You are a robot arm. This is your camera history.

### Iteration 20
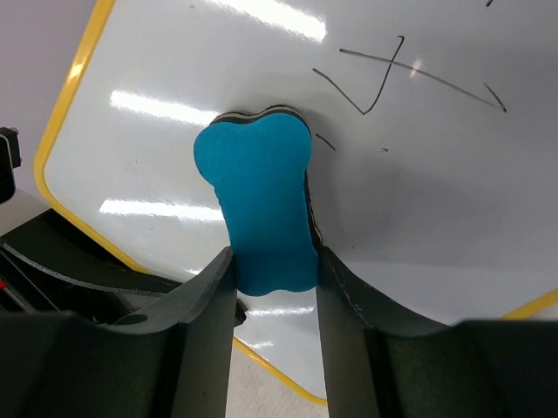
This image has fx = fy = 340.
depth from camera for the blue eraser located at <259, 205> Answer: The blue eraser located at <259, 205> sits about 12.5 centimeters away.
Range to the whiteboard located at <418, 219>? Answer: I'd estimate 15.3 centimeters.
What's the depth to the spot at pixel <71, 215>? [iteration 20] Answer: Estimated at 17.9 centimeters.

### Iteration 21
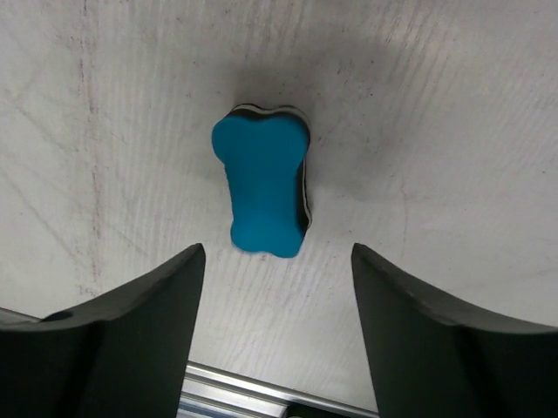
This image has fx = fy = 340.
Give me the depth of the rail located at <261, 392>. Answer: Estimated at 27.7 centimeters.
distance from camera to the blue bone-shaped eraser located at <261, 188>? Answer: About 15.8 centimeters from the camera.
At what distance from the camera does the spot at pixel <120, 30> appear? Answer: Its depth is about 15.0 centimeters.
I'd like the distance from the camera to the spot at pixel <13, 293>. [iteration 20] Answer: Somewhere near 16.9 centimeters.
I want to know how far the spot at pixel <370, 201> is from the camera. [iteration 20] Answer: Estimated at 15.2 centimeters.
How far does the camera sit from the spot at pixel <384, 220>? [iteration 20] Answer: About 15.7 centimeters.
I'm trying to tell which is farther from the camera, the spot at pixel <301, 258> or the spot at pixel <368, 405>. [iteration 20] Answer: Probably the spot at pixel <301, 258>.
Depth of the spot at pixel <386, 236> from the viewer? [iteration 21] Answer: The spot at pixel <386, 236> sits about 19.2 centimeters away.
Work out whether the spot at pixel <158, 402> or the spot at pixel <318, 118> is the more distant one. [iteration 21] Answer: I think the spot at pixel <318, 118>.
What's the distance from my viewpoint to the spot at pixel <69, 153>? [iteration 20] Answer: 15.9 centimeters.
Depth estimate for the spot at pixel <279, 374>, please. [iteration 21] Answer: The camera is 26.4 centimeters from the spot at pixel <279, 374>.
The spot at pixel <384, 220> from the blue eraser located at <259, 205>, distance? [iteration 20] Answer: About 6.5 centimeters apart.
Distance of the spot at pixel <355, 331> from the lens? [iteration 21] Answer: Roughly 23.2 centimeters.
